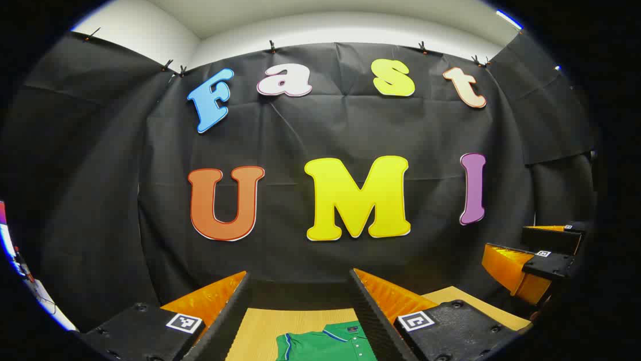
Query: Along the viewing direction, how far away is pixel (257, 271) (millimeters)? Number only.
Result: 516
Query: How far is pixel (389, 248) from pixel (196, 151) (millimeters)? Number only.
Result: 840
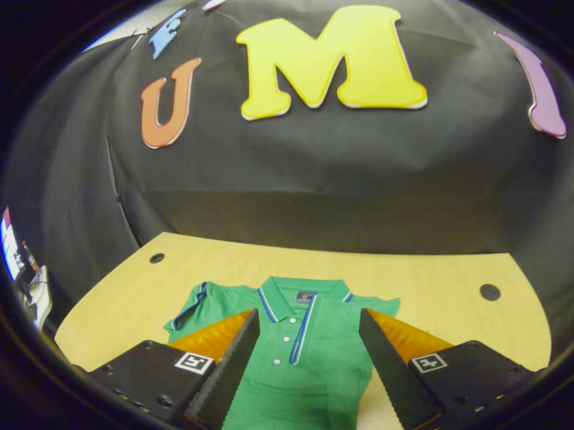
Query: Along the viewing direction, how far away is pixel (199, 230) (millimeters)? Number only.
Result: 588
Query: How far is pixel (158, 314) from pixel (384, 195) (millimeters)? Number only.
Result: 508
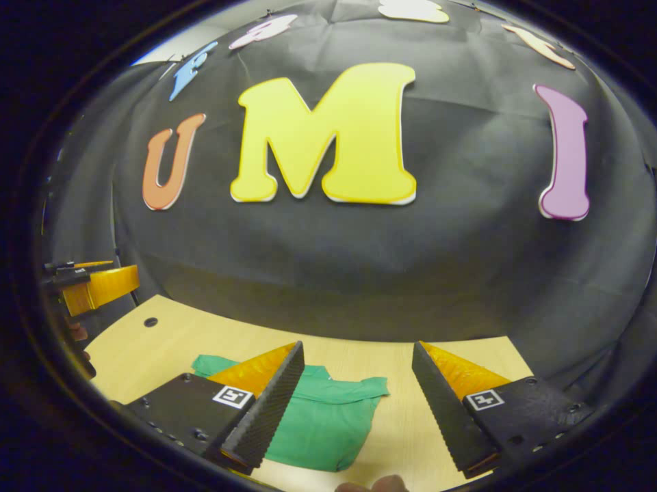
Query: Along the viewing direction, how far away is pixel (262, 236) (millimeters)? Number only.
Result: 389
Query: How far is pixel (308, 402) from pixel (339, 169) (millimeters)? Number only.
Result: 427
